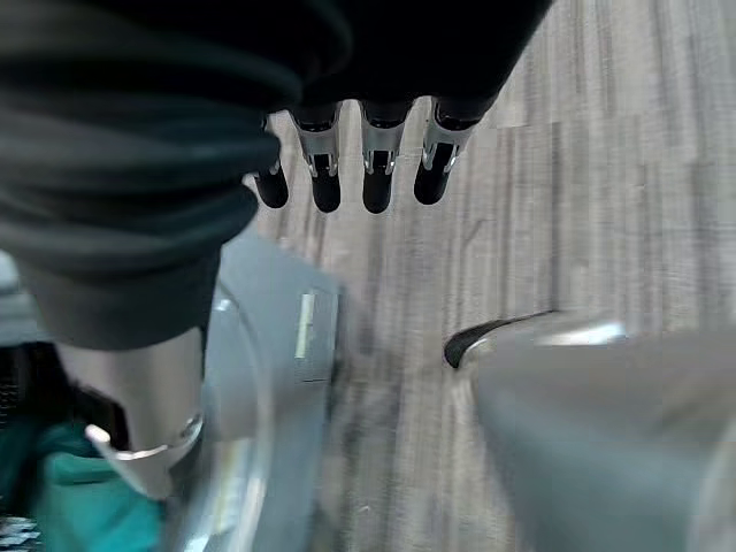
depth reading for the spot at pixel 386,467	56.9 cm
camera range to the spot at pixel 174,128	4.9 cm
3D dist the spot at pixel 213,47 to the spot at pixel 428,258	58.0 cm
depth order the spot at pixel 328,67 vs the spot at pixel 321,243 - farther	the spot at pixel 321,243
camera range to the spot at pixel 428,258	60.6 cm
the spot at pixel 620,129/the spot at pixel 213,47 closer to camera	the spot at pixel 213,47
